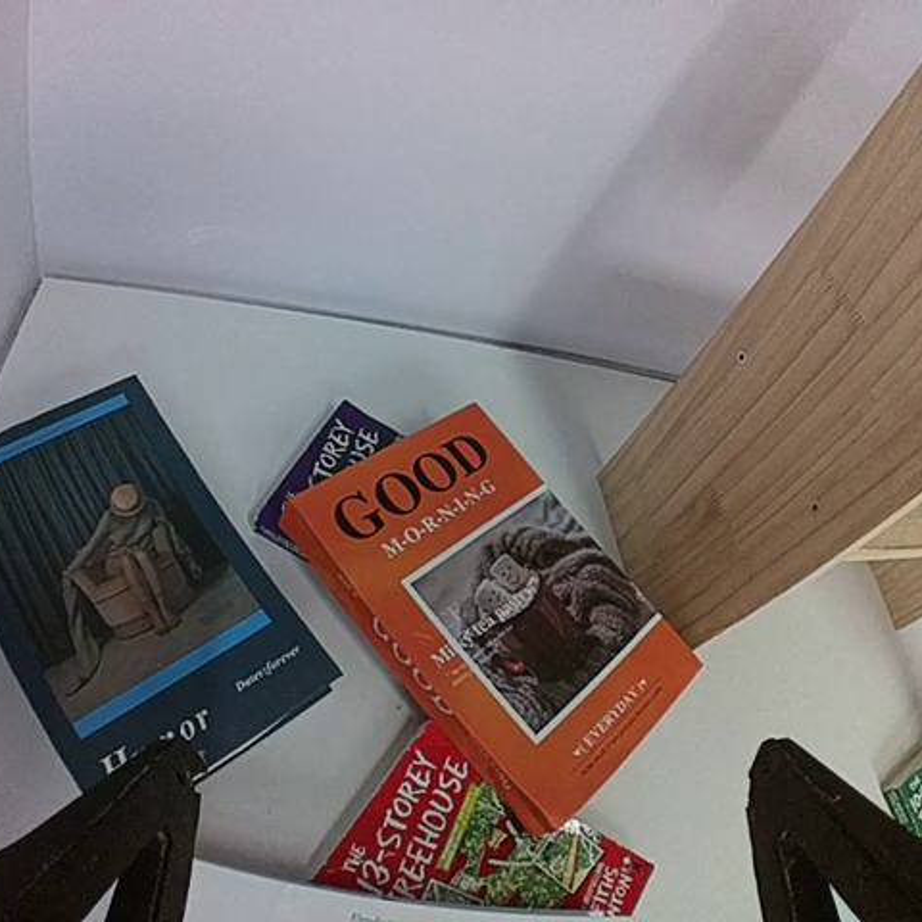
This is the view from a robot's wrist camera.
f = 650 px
the purple-covered book forward separation from the fingertips along the gripper's pointing direction (centimeters) = 41
the purple-covered book offset left or right of the fingertips (centimeters; use signs: + is right) = -10
